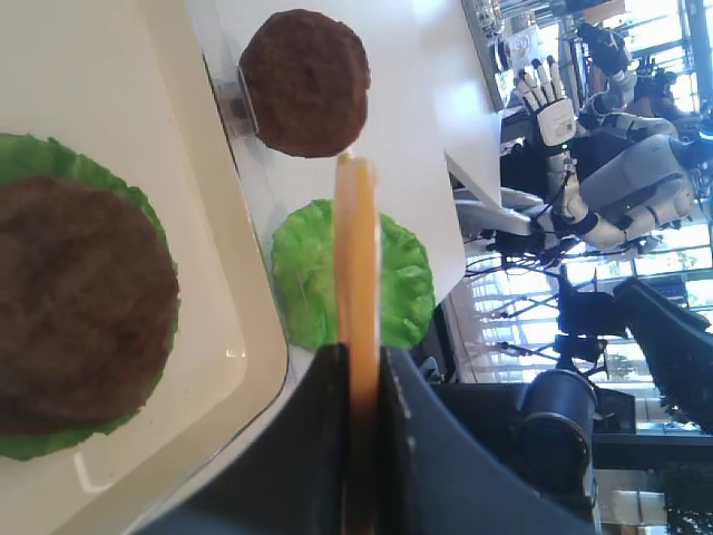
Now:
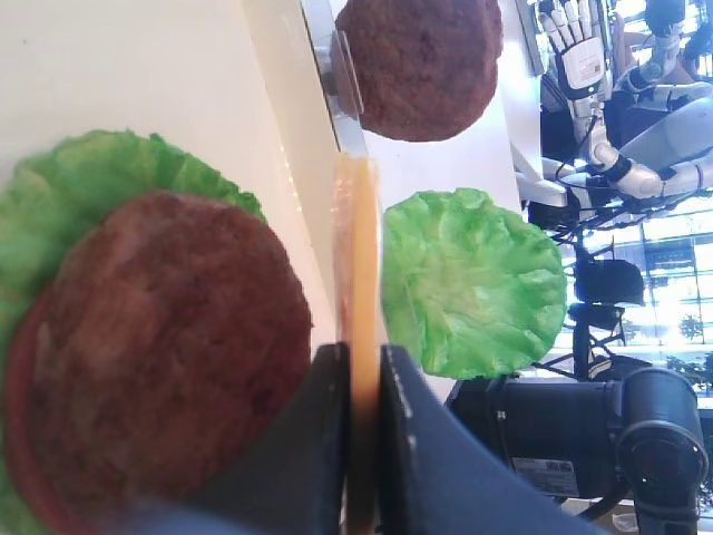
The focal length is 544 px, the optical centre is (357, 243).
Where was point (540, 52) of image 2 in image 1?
[499, 91]
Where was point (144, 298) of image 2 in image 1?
[21, 248]
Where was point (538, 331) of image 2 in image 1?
[414, 319]
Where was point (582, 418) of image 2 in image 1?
[488, 412]
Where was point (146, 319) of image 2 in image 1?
[22, 263]
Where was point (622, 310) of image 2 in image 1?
[604, 342]
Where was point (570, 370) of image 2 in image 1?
hidden
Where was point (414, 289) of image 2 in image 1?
[314, 283]
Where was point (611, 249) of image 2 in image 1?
[594, 281]
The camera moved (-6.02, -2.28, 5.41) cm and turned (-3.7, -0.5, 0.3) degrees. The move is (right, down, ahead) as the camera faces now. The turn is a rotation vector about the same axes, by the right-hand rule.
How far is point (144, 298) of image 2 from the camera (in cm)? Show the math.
Same point in image 1: (21, 248)
Lens distortion: small
Corrected for the turn = (21, 248) rotated by (3.7, 0.5, -0.3) degrees = (27, 215)
Disparity in x = 27 - 144 = -117 px
Pixels from centre = 27 - 357 = -330 px
Depth = (focal length × move right - pixels from centre × move ahead) / disparity = (544 × (-6.02) - (-330) × 5.41) / (-117) = (-3274.88 - (-1785.3)) / (-117) = -1489.58 / (-117) = 12.7 cm
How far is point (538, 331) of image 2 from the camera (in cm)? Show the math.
Same point in image 1: (414, 319)
Lens distortion: small
Corrected for the turn = (414, 319) rotated by (3.7, 0.5, -0.3) degrees = (419, 283)
Disparity in x = 419 - 538 = -119 px
Pixels from centre = 419 - 357 = 62 px
Depth = (focal length × move right - pixels from centre × move ahead) / disparity = (544 × (-6.02) - 62 × 5.41) / (-119) = (-3274.88 - 335.42) / (-119) = -3610.3 / (-119) = 30.3 cm
